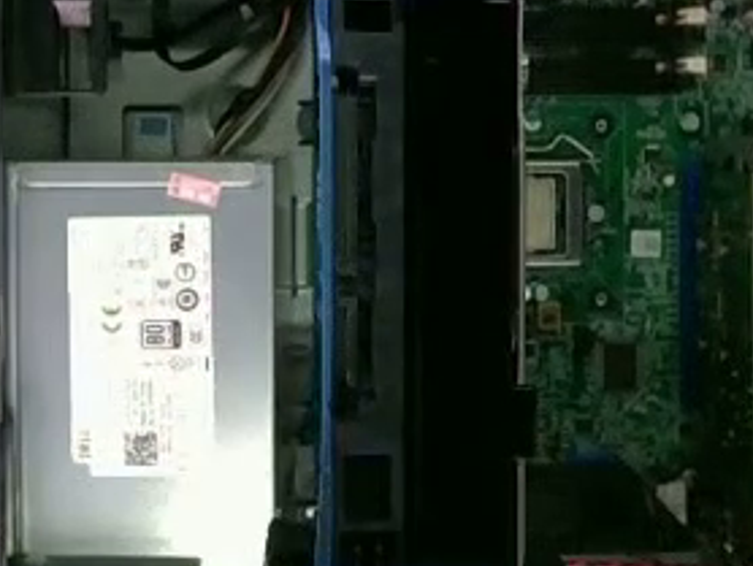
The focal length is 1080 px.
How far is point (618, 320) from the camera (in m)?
0.461
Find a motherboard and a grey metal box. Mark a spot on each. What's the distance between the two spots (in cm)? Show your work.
Motherboard: at (678, 255), depth ≈ 46.1 cm
Grey metal box: at (139, 364), depth ≈ 31.9 cm
Offset in the image plane ≈ 20.4 cm
Depth offset = 46.1 − 31.9 = 14.2 cm
Distance = √(offset in the image plane² + depth offset²) = √(20.4² + 14.2²) = 24.9 cm
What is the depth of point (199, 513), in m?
0.319
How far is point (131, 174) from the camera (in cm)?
31.9
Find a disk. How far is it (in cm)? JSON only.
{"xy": [418, 285], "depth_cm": 12.6}
